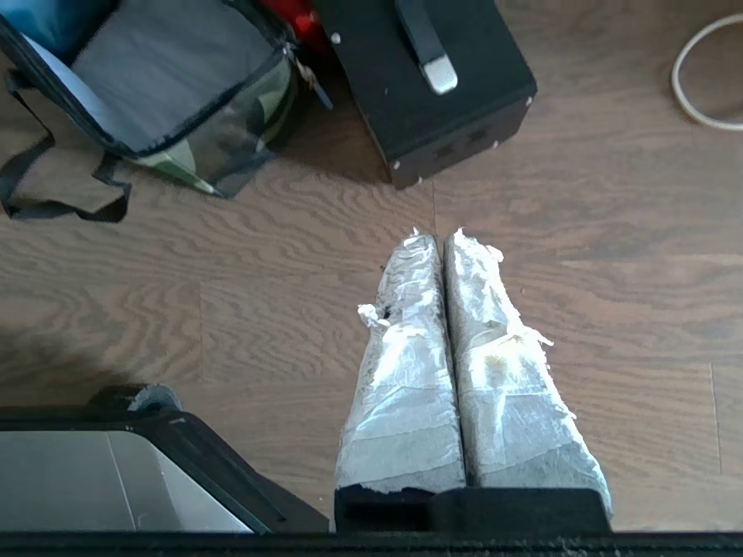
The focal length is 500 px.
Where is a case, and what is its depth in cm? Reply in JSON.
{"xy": [441, 101], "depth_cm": 48.9}
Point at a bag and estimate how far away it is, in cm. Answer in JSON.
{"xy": [170, 70], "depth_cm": 65.4}
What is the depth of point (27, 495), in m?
0.373
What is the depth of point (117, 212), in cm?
58.3
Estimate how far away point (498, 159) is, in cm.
62.4
